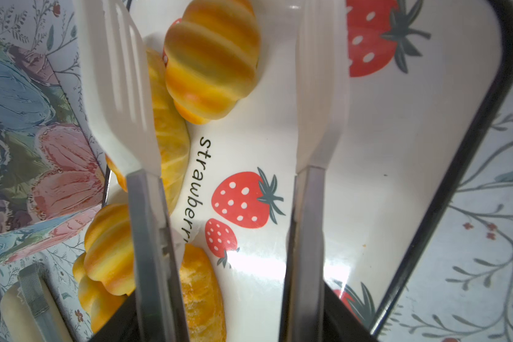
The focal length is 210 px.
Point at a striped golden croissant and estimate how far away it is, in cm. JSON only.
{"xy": [212, 44], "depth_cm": 12.6}
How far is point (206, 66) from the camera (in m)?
0.128
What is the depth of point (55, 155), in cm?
21.9
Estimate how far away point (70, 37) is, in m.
0.253
